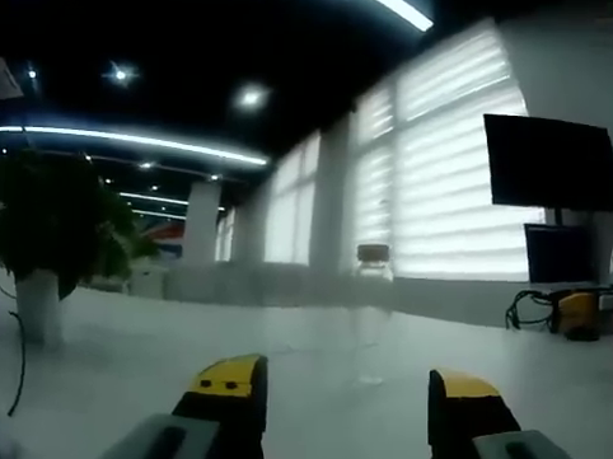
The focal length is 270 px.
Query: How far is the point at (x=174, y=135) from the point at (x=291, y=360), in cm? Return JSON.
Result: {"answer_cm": 406.3}
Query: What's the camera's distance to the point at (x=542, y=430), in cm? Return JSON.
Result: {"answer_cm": 13.4}
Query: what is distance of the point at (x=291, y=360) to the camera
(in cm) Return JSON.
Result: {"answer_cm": 45.5}
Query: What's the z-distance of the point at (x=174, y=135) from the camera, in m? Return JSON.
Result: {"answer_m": 3.563}
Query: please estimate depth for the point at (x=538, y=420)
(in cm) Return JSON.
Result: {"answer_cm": 15.6}
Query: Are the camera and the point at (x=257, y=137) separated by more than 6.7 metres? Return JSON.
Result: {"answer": false}
